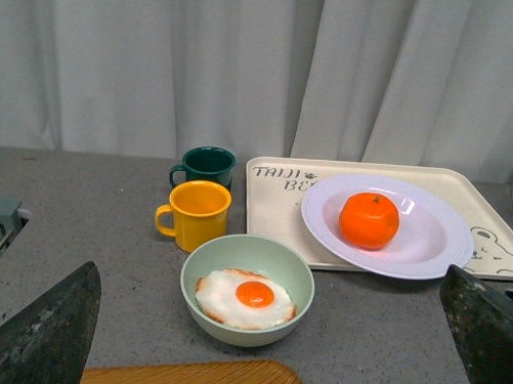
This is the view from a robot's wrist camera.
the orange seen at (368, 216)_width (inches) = 2.9
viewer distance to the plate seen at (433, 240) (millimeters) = 565
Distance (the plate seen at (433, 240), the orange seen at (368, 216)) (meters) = 0.129
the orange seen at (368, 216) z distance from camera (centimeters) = 50.8
